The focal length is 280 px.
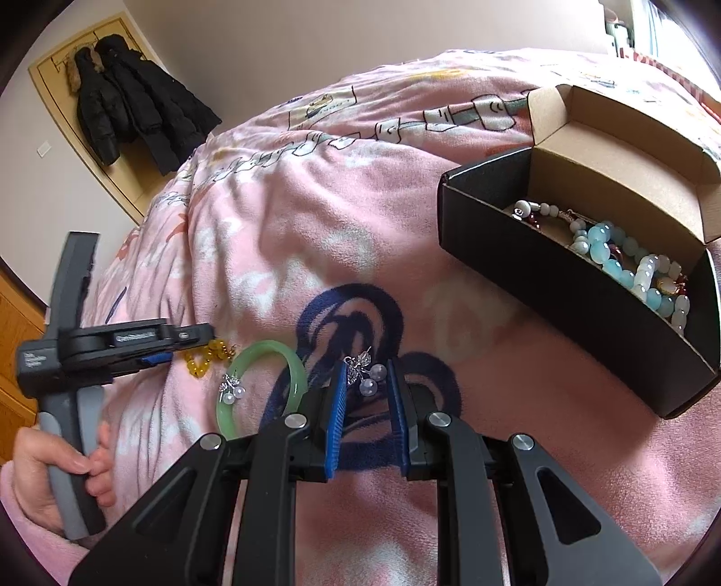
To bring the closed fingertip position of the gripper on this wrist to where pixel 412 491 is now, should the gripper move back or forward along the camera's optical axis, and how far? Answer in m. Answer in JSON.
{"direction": "back", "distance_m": 0.035}

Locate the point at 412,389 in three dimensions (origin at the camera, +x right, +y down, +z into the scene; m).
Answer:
(0.018, 0.034, 0.097)

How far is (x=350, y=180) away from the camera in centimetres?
23.0

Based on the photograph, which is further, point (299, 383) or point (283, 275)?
point (283, 275)

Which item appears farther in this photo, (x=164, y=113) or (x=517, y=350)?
(x=164, y=113)

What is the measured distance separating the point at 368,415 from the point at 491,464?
2.96 inches

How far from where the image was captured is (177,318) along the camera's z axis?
0.765ft

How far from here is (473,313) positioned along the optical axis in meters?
0.128

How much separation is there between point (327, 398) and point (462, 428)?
46 mm

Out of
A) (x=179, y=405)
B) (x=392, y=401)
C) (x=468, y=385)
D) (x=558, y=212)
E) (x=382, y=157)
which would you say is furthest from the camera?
(x=382, y=157)

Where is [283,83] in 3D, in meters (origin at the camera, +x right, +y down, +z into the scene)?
(-0.512, -1.362, 1.319)

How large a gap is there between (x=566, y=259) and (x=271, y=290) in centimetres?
18.0

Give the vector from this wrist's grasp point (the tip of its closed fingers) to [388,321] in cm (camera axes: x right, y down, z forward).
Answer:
(1.2, -2.4, 1.9)

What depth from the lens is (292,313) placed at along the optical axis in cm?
17.0

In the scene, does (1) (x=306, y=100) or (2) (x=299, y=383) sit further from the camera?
(1) (x=306, y=100)

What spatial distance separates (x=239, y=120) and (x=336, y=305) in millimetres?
2120

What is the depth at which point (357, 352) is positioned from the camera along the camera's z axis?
146 millimetres

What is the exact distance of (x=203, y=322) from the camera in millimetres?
210

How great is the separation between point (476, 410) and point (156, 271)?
423 millimetres

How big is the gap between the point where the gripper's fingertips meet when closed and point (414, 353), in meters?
0.027

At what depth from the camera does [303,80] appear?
1289 mm

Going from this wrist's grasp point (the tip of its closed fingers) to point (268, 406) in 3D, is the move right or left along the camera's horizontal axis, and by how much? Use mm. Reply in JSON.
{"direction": "left", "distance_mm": 56}

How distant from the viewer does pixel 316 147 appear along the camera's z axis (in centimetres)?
31.5

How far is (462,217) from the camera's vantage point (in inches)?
4.45

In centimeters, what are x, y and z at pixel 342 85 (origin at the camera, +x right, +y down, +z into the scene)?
(-5.2, -51.3, 52.7)

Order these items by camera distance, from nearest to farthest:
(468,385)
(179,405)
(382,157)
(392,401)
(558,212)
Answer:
1. (392,401)
2. (468,385)
3. (558,212)
4. (179,405)
5. (382,157)
